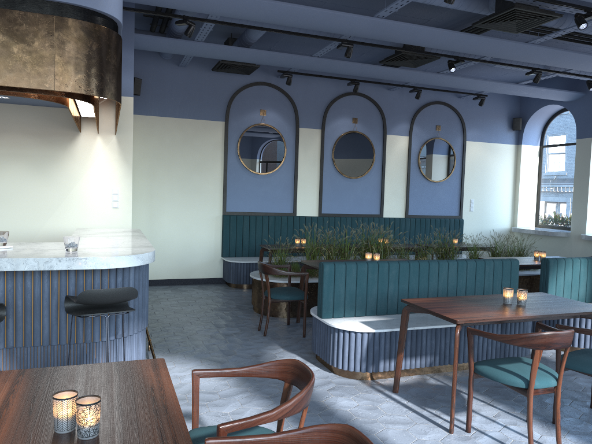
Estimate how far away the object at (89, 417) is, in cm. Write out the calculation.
Opposite edges: (88, 395), (88, 439)
Actual size ≈ 14.4 cm
Size in the image = 439 - 395 = 44 px
Focal length ≈ 510 px
Distance = focal length · actual size / size in the image = 510 · 14.4 / 44 = 166.9 cm
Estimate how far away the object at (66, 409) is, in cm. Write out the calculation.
Opposite edges: (65, 390), (62, 433)
Actual size ≈ 14.4 cm
Size in the image = √((65 - 62)² + (433 - 390)²) = 43 px
Distance = focal length · actual size / size in the image = 510 · 14.4 / 43 = 170.8 cm
